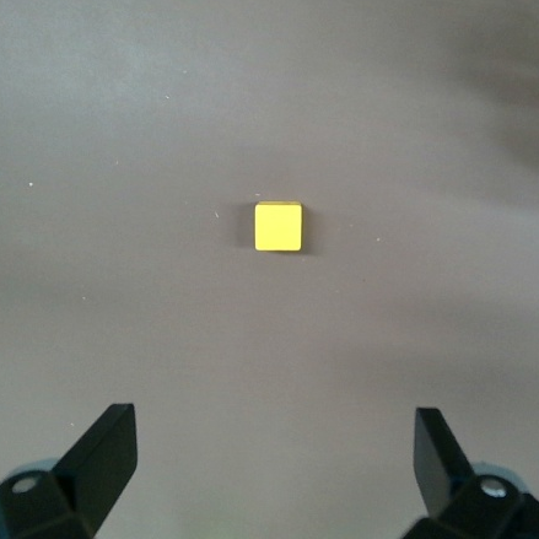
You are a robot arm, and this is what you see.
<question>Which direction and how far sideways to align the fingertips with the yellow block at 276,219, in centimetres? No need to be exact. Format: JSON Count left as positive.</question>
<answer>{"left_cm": 2}</answer>
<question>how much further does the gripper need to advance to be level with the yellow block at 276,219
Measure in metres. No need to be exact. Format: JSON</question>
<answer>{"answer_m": 0.36}</answer>
